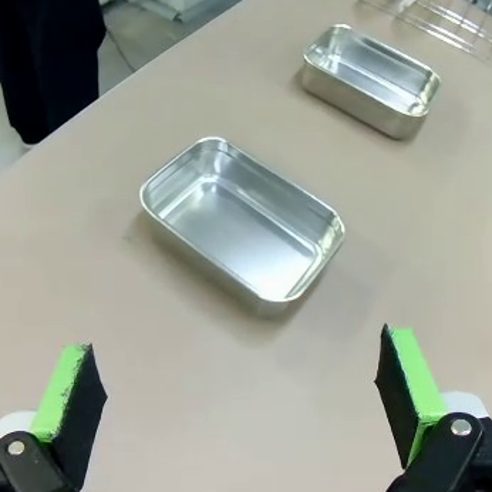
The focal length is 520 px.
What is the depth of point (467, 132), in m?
0.70
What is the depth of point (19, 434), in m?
0.09
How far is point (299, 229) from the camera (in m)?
0.55
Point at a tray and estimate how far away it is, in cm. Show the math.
Pixel: (250, 226)
Endpoints: (170, 162), (316, 276)
Size in pixels = sqrt((316 - 170)^2 + (276 - 162)^2) = 185 px
Physical size ≈ 18.7 cm
Depth = focal length * physical size / size in pixels = 520 * 18.7 / 185 = 52.6 cm
